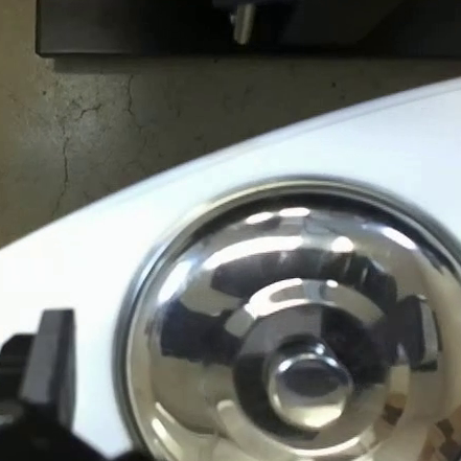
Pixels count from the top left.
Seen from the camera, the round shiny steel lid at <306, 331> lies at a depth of 179 mm.
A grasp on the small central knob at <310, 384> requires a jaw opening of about 19 mm.
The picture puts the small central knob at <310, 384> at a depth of 180 mm.
